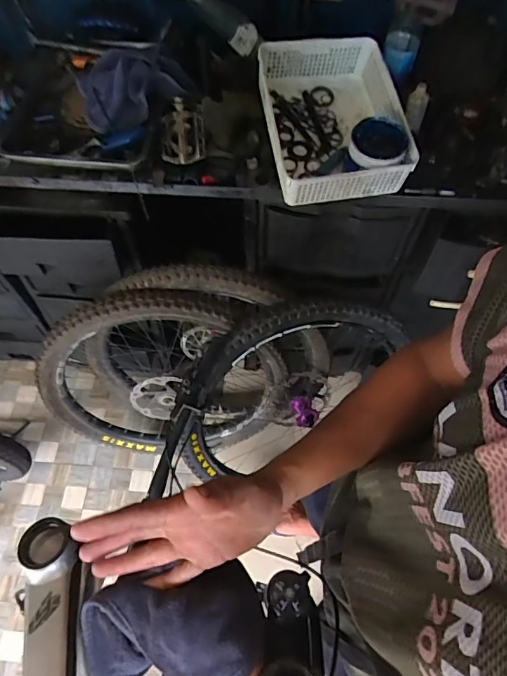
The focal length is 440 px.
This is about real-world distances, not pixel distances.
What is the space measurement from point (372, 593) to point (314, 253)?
31.52 inches

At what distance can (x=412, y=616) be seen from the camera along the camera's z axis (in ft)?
1.058

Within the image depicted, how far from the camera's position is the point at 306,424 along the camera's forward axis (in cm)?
120.2

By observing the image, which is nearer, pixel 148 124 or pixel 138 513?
pixel 138 513

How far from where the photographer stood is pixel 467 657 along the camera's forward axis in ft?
0.808

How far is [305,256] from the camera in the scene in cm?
107.3

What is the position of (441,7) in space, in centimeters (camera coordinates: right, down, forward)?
(32.2, -56.5, 75.7)

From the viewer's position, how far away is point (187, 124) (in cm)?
84.5

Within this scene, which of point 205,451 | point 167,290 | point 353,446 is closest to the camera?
point 353,446

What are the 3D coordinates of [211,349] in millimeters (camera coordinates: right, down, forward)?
(-94, 26, 997)

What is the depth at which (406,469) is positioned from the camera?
12.79 inches

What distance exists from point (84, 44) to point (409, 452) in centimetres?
110.9

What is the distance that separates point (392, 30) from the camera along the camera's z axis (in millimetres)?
899

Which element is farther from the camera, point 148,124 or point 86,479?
point 86,479

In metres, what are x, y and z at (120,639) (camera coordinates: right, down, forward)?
(-0.116, 0.263, 0.386)

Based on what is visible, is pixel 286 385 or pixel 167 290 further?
pixel 286 385

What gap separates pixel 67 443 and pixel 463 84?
60.62 inches

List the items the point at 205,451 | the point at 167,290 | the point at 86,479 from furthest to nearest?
the point at 86,479
the point at 205,451
the point at 167,290

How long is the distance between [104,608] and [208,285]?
2.421ft

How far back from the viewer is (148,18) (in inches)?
38.26

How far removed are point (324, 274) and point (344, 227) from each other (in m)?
0.168

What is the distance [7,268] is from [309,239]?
0.765 meters

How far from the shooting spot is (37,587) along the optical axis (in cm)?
42.1
